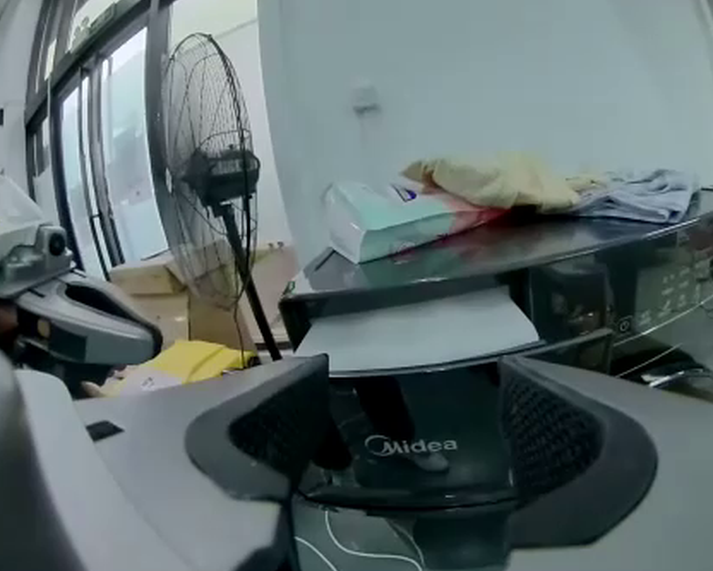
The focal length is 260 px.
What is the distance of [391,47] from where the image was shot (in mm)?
674

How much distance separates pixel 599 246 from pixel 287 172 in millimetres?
1007

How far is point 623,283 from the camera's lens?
14.5 cm

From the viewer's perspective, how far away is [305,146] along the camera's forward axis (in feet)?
2.93

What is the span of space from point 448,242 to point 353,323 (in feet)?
0.42

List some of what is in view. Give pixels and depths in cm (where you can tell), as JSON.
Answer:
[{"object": "washing machine", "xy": [638, 275], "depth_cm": 13.9}, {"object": "detergent drawer", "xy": [415, 330]}]

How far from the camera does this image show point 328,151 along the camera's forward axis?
34.73 inches

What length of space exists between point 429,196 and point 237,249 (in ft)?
2.49

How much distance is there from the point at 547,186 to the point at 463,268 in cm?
15.9

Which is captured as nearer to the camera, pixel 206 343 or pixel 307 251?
pixel 206 343

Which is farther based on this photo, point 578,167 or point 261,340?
point 261,340

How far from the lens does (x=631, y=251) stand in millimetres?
136

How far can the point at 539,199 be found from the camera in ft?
0.73

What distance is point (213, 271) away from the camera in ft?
3.12

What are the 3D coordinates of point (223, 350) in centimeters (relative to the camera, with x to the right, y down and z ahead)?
(-41.0, 20.6, 79.7)

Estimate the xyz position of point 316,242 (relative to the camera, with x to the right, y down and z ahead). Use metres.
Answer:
(-0.160, -0.164, 1.018)

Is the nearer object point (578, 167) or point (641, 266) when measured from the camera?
point (641, 266)

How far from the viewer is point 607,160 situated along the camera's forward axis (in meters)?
0.63
